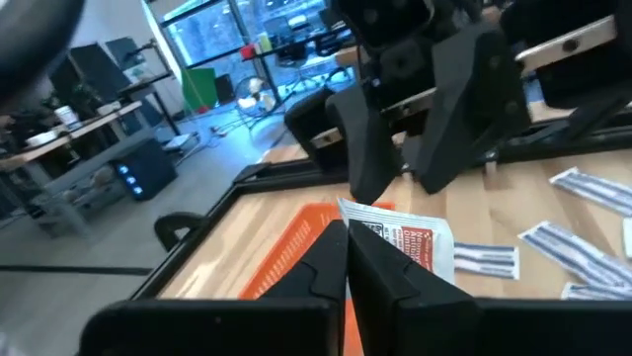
Tell me the distance from the viewpoint to the spot at pixel (x=88, y=316). I need it in m. Tell me briefly.
It's 1.99 metres away.
What is the depth value of the spot at pixel (x=143, y=219) (m)? Tell me briefly.
I'd estimate 3.05 metres.
Which is closer to the camera if you compare the spot at pixel (x=528, y=239) and the spot at pixel (x=100, y=64)? Tell me briefly.
The spot at pixel (x=528, y=239), by the look of it.
Less than 8 metres between the lens and the spot at pixel (x=114, y=110)?
yes
From the spot at pixel (x=587, y=211), how far is the spot at pixel (x=100, y=64) (m)? Tell me briefly.
My estimate is 4.69 metres.
What margin of depth does the spot at pixel (x=102, y=163) have over the spot at pixel (x=587, y=211) (m)? Tell me briefly.
It's 2.97 metres deeper.
